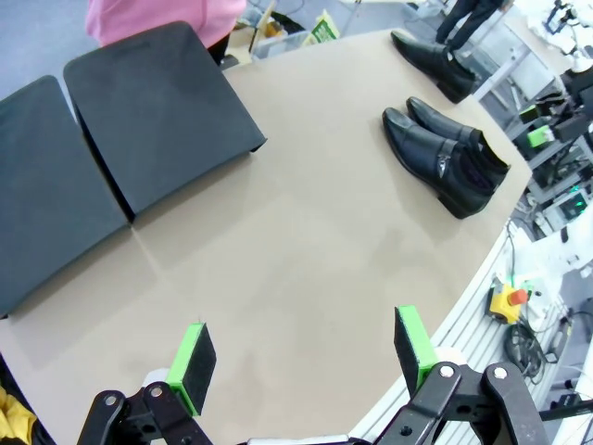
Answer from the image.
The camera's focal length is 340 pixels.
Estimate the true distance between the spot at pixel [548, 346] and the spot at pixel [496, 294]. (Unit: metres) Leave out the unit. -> 0.312
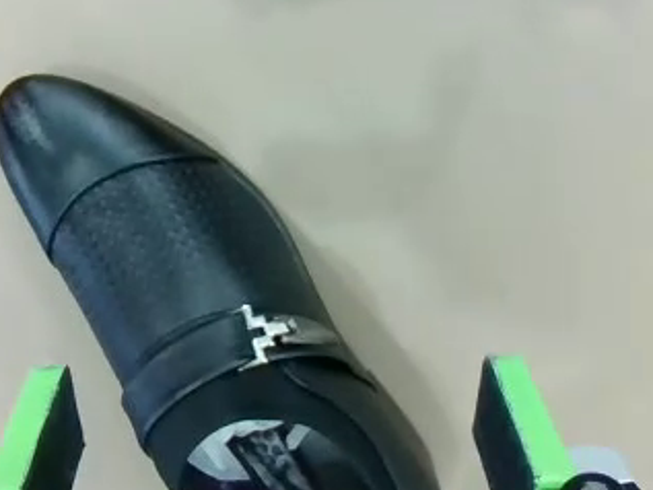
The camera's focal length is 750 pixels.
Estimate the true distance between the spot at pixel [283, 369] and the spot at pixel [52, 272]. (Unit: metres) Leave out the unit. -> 0.148
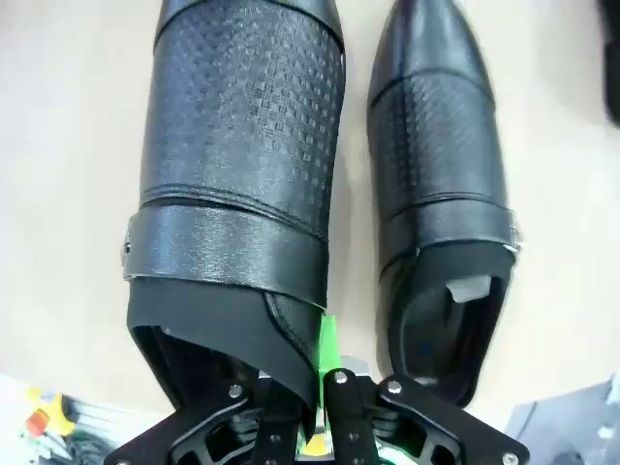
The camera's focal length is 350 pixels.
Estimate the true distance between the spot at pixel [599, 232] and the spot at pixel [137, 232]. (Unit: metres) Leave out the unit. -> 0.354
